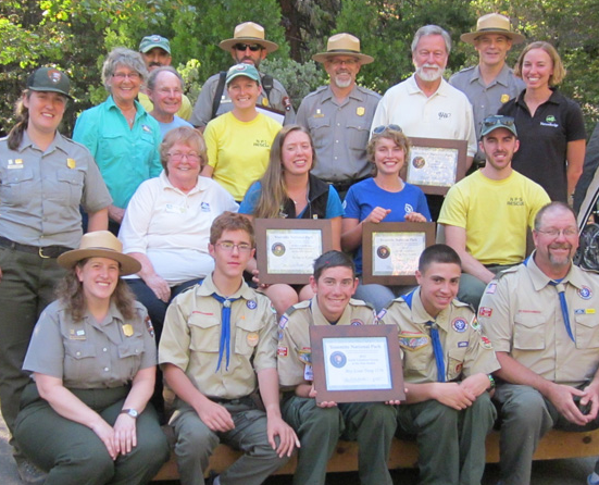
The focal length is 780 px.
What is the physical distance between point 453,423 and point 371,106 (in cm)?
303

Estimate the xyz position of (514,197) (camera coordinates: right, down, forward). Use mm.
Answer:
(1475, -309, 5321)

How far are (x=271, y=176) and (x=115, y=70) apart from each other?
1340mm

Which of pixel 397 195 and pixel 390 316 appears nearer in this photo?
pixel 390 316

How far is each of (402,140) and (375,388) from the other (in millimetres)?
2104

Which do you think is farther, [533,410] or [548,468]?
[548,468]

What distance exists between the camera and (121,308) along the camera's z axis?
4099 mm

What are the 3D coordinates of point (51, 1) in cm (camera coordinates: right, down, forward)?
(-289, -281, 915)

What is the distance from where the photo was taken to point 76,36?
19752mm

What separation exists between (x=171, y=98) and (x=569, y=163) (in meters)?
3.11

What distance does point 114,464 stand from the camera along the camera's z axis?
12.3ft

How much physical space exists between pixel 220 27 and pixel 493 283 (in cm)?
923

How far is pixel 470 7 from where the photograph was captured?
64.8 feet

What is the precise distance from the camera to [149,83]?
5.90 metres

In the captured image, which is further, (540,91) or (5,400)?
(540,91)

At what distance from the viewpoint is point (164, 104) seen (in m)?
5.83

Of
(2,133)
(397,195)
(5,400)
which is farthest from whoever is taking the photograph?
(2,133)

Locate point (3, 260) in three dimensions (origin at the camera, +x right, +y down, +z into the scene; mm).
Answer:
(-1713, 104, 4495)

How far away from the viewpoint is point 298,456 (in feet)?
13.3

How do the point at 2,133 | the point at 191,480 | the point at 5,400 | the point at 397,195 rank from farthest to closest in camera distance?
the point at 2,133, the point at 397,195, the point at 5,400, the point at 191,480

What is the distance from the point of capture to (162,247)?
4.98m

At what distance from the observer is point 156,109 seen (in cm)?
598

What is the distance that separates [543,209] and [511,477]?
1.54 metres
